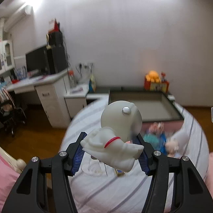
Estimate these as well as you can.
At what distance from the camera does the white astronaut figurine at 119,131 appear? 8.9 centimeters from the camera.
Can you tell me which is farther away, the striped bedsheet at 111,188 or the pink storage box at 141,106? The pink storage box is further away.
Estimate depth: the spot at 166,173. Looks like 4.6 centimeters.
